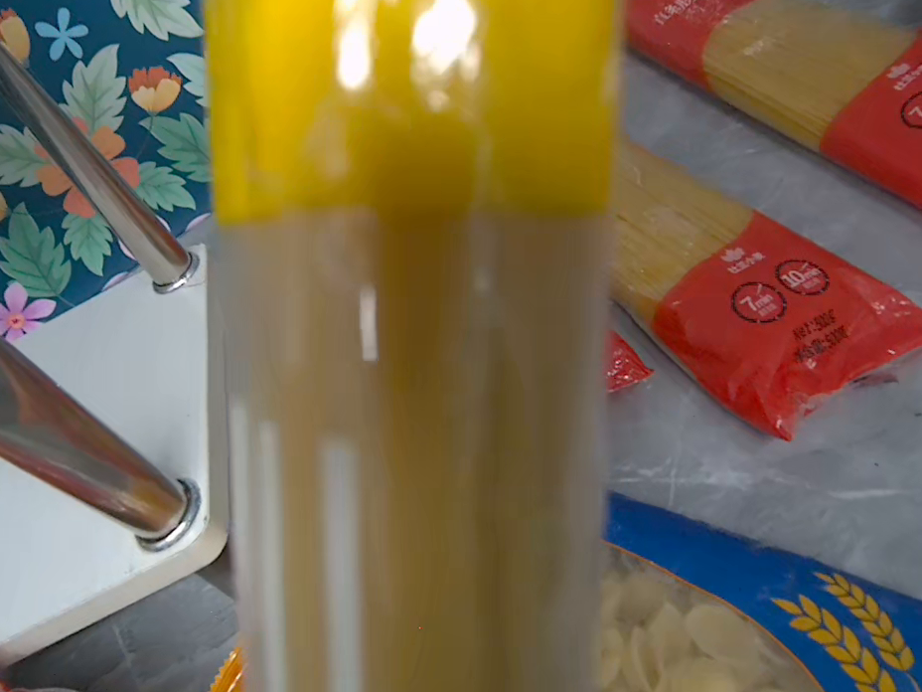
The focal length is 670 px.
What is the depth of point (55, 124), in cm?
32.4
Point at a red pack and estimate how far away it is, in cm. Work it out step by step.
Location: (774, 320)
Opposite edges: (732, 409), (846, 262)
Span in pixels = √((846 - 732)² + (409 - 262)²) = 186 px
Actual span ≈ 8.2 cm
Depth = focal length · actual span / span in pixels = 670 · 8.2 / 186 = 29.5 cm
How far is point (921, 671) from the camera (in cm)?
19.0
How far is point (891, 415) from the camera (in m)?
0.26
